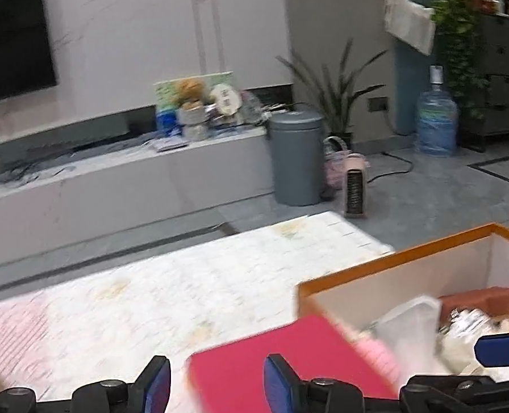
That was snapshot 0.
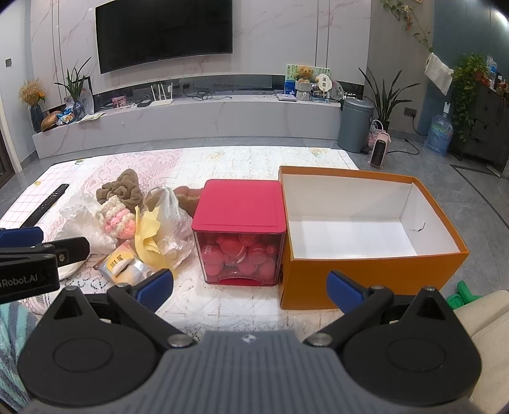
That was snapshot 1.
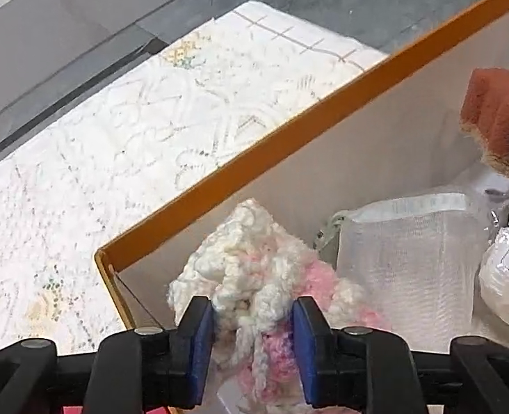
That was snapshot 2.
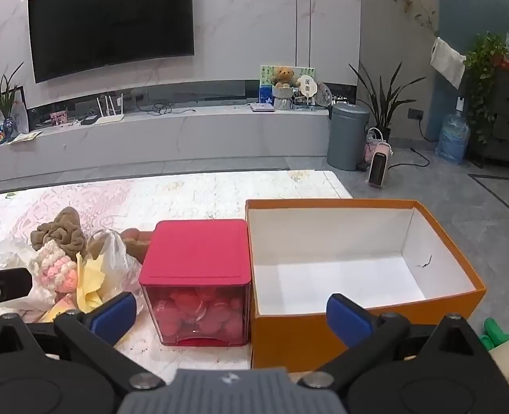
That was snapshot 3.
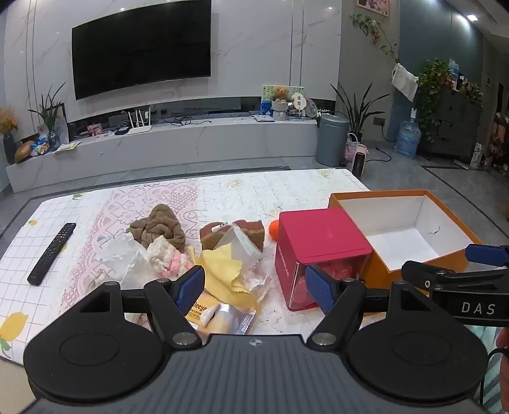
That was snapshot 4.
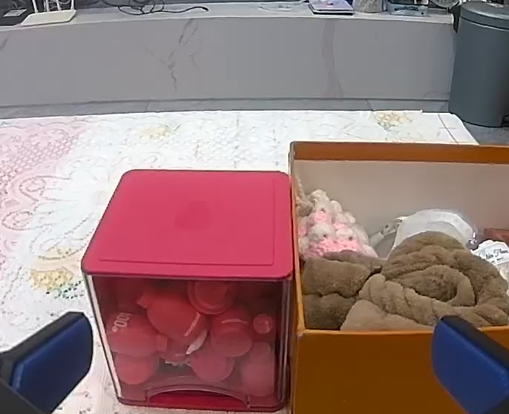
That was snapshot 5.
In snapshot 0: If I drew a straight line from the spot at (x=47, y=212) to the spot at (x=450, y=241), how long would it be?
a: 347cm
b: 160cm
b: 160cm
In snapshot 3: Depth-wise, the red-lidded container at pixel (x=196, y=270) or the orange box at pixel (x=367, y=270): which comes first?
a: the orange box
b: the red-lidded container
b: the red-lidded container
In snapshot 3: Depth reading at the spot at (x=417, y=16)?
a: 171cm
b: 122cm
a: 171cm
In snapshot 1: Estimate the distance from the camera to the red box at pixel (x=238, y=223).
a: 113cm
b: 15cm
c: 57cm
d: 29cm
d: 29cm
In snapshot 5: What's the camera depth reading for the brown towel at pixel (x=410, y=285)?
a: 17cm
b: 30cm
b: 30cm
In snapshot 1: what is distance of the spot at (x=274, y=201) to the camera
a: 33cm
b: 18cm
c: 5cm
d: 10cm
a: 33cm
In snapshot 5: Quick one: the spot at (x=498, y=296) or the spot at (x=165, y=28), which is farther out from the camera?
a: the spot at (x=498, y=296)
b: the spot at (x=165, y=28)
b: the spot at (x=165, y=28)
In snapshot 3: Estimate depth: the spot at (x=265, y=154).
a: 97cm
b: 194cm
b: 194cm
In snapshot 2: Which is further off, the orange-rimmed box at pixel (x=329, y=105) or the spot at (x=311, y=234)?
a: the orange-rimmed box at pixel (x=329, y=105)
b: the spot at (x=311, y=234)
b: the spot at (x=311, y=234)
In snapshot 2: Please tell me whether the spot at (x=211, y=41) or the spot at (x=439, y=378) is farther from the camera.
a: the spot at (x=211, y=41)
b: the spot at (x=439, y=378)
a: the spot at (x=211, y=41)
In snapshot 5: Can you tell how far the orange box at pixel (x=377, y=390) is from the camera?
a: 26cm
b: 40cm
a: 26cm
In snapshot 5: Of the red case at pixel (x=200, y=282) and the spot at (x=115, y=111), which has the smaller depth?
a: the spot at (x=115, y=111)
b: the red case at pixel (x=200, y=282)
b: the red case at pixel (x=200, y=282)
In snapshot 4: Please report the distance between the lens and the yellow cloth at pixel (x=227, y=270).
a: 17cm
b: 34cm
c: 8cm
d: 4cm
b: 34cm
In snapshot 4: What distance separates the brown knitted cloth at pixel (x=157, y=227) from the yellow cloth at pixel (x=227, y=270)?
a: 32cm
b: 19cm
b: 19cm
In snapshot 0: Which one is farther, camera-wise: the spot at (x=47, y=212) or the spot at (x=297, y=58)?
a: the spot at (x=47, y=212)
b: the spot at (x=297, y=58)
b: the spot at (x=297, y=58)
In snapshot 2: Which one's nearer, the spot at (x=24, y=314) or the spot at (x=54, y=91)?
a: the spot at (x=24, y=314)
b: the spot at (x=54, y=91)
a: the spot at (x=24, y=314)
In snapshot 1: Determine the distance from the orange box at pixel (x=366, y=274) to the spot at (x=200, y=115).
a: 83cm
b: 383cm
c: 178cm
c: 178cm
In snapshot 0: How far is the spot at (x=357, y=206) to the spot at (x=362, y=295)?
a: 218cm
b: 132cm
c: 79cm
b: 132cm
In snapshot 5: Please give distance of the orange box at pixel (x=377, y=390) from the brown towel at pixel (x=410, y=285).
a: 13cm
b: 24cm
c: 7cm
c: 7cm
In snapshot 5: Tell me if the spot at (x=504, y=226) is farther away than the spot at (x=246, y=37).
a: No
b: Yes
a: No
